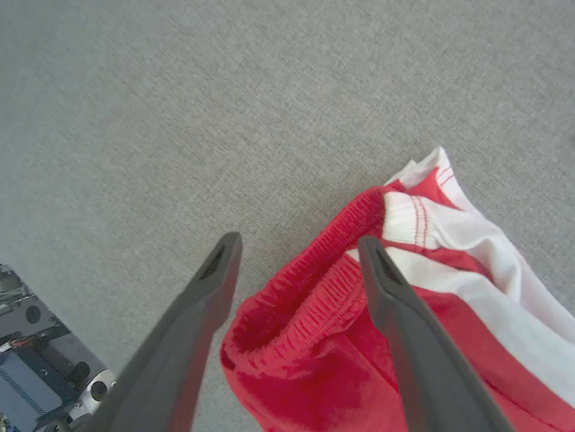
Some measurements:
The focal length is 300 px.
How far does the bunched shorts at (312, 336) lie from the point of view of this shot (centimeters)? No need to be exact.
13 centimeters
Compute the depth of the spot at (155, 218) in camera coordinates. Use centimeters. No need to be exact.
18 centimeters
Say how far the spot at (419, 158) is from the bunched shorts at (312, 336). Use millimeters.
105 millimeters
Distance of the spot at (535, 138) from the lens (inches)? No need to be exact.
6 inches
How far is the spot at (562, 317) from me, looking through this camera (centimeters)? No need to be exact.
14 centimeters
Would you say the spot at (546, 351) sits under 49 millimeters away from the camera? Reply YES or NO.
NO
